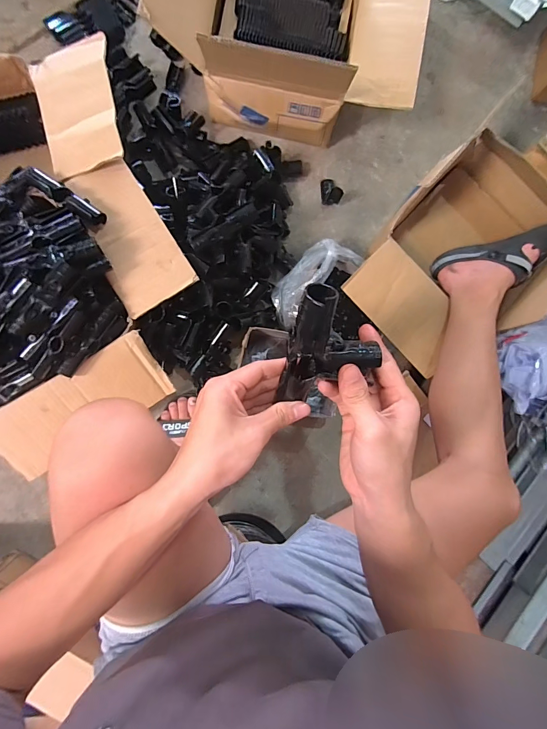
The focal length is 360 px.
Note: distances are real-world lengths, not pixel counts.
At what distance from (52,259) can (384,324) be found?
1.898ft

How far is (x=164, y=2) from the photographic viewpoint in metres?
0.604

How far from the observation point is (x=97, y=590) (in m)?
0.283

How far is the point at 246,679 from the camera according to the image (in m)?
0.321

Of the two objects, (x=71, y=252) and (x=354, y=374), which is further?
(x=71, y=252)

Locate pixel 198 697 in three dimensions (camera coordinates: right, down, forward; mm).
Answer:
(-60, 270, 291)

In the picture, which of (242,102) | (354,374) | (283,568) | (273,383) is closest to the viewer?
(354,374)

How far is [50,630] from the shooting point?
278mm

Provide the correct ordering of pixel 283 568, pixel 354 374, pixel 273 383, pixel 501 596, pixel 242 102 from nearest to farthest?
pixel 354 374
pixel 273 383
pixel 283 568
pixel 242 102
pixel 501 596

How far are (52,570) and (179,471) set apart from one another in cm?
13.2

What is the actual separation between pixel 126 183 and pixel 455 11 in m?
0.918

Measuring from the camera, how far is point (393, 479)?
29.1cm

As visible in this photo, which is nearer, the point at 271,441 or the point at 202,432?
the point at 202,432

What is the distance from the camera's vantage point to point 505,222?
2.526 ft

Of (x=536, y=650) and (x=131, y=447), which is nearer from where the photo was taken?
(x=131, y=447)

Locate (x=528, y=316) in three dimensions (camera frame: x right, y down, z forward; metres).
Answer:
(0.432, -0.082, 0.600)

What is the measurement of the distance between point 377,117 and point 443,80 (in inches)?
8.31

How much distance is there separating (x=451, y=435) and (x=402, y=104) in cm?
62.0

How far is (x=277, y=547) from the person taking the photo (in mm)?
564

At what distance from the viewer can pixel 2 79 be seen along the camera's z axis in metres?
0.678

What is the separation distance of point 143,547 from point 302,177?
0.793 m

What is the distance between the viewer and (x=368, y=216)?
828mm

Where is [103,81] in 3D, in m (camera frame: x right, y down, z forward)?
(-0.287, -0.477, 0.602)
